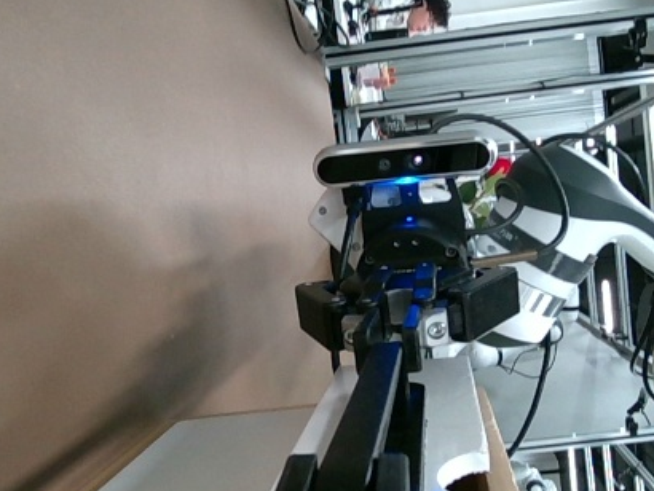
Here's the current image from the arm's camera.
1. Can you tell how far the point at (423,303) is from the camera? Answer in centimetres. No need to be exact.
Close to 30 cm.
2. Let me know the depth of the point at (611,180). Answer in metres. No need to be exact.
Approximately 0.52 m.
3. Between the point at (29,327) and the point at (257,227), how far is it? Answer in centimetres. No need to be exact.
I get 41 cm.
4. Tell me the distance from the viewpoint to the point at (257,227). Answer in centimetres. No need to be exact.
The depth is 70 cm.
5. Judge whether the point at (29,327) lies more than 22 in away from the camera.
No.
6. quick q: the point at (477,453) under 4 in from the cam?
No.
